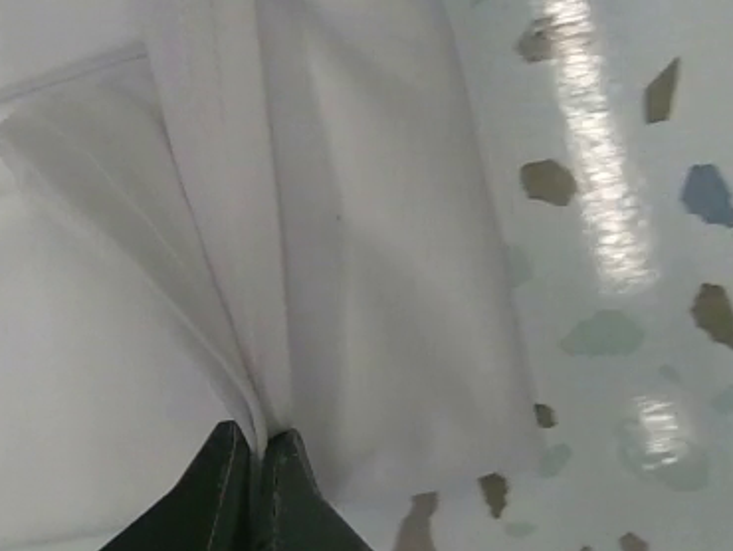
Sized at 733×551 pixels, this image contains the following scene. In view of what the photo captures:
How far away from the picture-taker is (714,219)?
0.709 ft

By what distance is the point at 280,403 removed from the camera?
0.484 feet

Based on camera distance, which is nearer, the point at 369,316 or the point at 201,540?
the point at 201,540

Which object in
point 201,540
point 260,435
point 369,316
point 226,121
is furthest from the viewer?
point 369,316

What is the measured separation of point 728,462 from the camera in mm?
213

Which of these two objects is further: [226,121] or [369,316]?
[369,316]

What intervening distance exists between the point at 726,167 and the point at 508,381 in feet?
0.27

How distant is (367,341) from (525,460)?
0.200 ft

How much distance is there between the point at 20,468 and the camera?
0.23 metres

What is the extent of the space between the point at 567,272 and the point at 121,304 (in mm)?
128

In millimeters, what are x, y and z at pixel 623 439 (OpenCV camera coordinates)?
(70, 45, 215)

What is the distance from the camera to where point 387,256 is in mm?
195

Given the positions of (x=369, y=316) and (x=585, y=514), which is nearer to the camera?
(x=369, y=316)

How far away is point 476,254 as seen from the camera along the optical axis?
0.20m

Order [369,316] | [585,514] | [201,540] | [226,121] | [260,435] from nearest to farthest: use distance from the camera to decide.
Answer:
[201,540]
[260,435]
[226,121]
[369,316]
[585,514]

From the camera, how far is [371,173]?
0.20 m

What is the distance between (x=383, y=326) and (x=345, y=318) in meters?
0.01

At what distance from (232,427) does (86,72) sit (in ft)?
0.46

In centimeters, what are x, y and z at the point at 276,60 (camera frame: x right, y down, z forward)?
(-2.2, -5.3, 19.2)

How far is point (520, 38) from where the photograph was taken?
0.22 m

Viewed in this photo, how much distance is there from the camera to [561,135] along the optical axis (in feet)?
0.72

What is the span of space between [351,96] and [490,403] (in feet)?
0.28

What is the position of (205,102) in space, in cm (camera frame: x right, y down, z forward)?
(-3.4, -3.7, 16.4)
